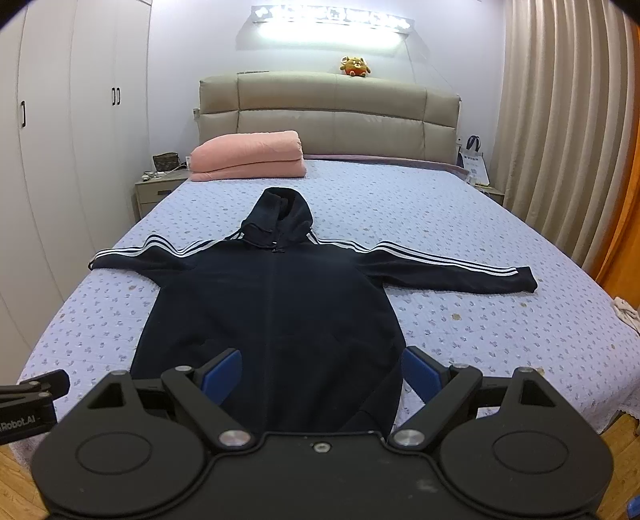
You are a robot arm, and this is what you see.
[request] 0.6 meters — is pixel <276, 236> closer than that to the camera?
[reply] no
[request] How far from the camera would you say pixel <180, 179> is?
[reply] 1.8 meters
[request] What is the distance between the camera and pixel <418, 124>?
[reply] 1.9 meters
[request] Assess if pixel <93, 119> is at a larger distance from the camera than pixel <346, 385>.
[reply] yes
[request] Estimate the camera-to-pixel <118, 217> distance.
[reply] 1.6 meters
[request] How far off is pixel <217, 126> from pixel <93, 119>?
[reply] 0.9 meters
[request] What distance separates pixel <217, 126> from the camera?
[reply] 1.8 meters
